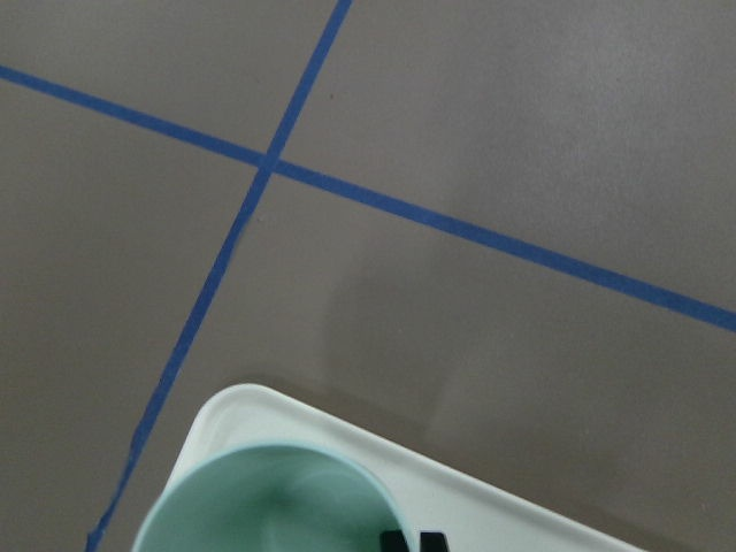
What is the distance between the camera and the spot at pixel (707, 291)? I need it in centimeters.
28.9 cm
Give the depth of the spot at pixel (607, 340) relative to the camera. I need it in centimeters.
29.3 cm
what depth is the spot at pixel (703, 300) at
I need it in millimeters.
289 mm
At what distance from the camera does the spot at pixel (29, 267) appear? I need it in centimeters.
36.1 cm
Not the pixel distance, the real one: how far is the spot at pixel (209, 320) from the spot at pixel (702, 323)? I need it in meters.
0.284 m
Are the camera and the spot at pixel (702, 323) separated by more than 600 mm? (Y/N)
N
